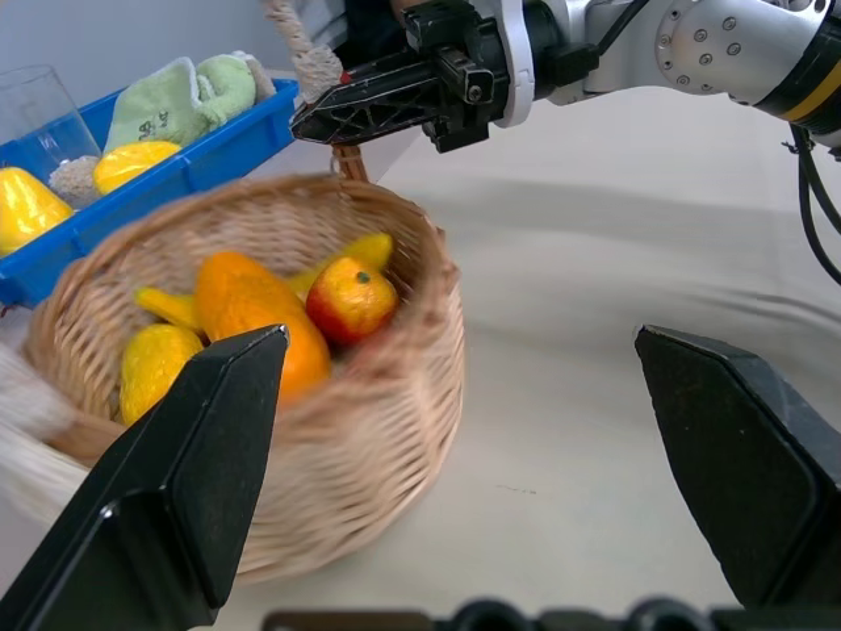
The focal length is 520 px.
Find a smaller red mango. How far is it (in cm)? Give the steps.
Position in the image: (348, 297)
Edge pixels: (317, 325), (382, 276)
Size in the image = sqrt((382 - 317)^2 + (325 - 276)^2) = 81 px
True size: about 4.4 cm
Distance from the camera = focal length * true size / size in the image = 520 * 4.4 / 81 = 28.2 cm
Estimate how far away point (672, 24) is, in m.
0.23
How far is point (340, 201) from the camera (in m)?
0.31
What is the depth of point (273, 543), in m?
0.22
